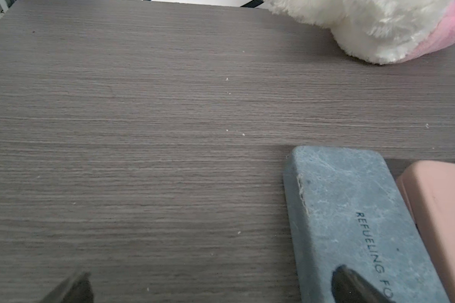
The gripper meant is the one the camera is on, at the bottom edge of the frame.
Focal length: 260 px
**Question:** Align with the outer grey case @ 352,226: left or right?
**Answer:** right

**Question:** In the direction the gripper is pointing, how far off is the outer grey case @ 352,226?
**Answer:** 4.7cm

